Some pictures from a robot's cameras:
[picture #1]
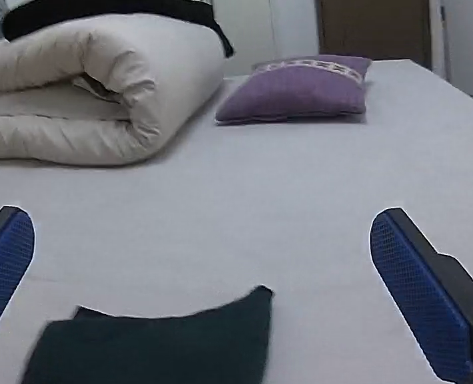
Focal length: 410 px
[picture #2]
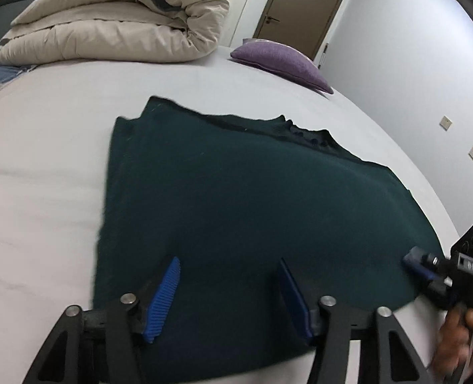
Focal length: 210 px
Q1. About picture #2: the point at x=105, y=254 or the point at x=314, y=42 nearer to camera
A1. the point at x=105, y=254

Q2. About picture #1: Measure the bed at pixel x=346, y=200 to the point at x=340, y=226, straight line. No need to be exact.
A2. 9 cm

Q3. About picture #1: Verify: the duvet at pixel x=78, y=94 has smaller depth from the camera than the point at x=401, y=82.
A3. yes

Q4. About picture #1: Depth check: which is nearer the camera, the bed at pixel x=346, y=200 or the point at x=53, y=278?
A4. the point at x=53, y=278

